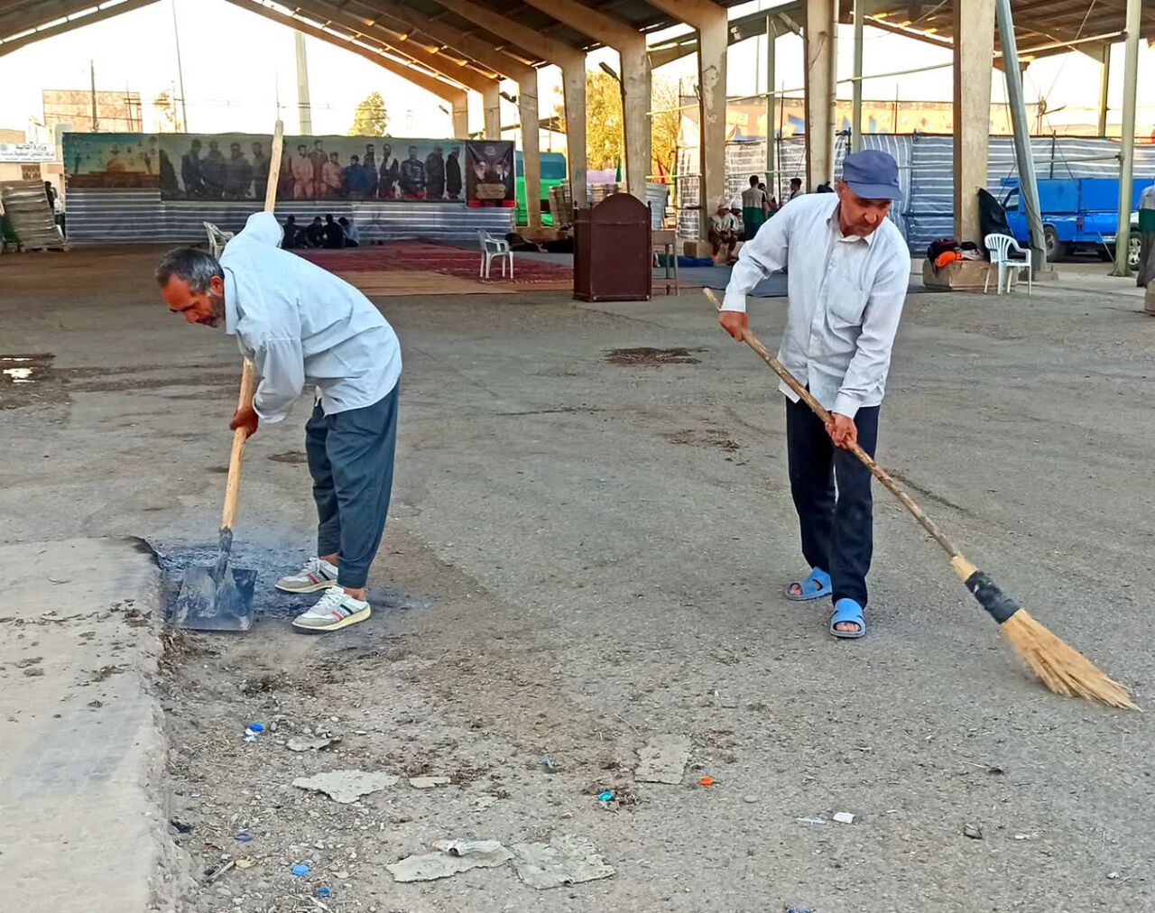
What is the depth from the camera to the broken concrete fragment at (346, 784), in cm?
342.4
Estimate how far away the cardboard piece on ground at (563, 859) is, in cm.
302.1
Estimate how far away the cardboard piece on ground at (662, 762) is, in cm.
356.4
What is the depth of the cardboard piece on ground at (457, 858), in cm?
302.9
